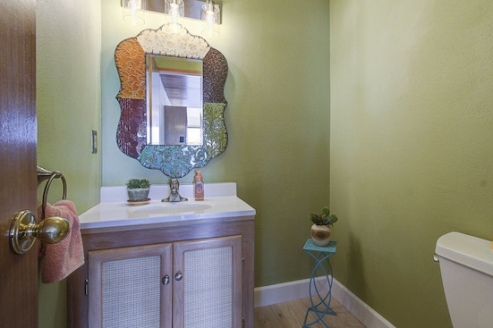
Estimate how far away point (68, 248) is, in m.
0.80
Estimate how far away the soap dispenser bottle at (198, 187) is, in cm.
163.1
